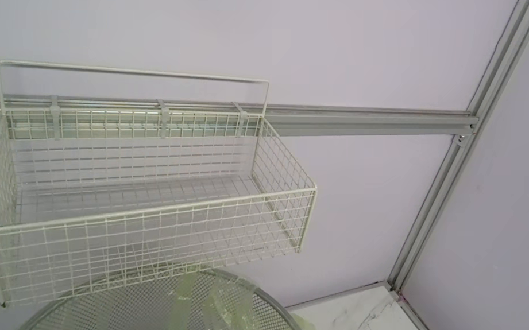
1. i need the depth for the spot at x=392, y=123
588 millimetres
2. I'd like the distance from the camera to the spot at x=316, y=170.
612 millimetres
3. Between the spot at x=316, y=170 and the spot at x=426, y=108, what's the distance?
217 millimetres
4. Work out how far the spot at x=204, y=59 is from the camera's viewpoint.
450 millimetres
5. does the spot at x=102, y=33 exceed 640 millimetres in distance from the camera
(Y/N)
N
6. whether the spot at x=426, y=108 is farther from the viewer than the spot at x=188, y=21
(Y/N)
Y
